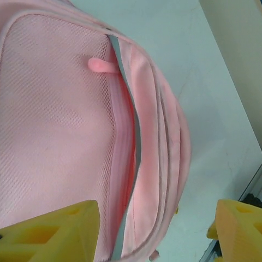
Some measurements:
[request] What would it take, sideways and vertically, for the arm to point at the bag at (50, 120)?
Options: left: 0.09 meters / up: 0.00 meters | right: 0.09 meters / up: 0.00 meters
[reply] left: 0.09 meters / up: 0.00 meters
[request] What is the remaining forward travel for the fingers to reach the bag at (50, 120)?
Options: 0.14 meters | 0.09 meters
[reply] 0.09 meters
